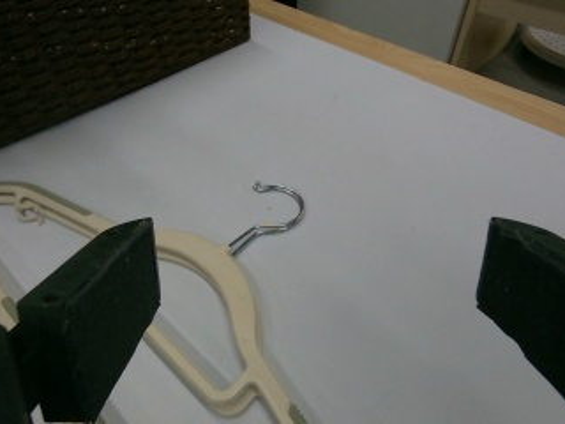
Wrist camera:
The basket wall located at <69, 60> is at a depth of 359 mm.
Checking point <297, 396> against point <244, 264>, the one with less depth is point <297, 396>.
Depth-wise, of point <207, 221> and point <225, 375>, the nearer is point <225, 375>.
Point <105, 320> sits 70 mm from the camera.
Point <308, 128> lies at roughly 375 mm from the camera.
distance from point <244, 264> to the basket wall located at <69, 60> is roughly 264 mm
Point <15, 179> has a depth from the camera of 332 mm.
The distance of point <105, 320> from point <15, 179> is about 334 mm.
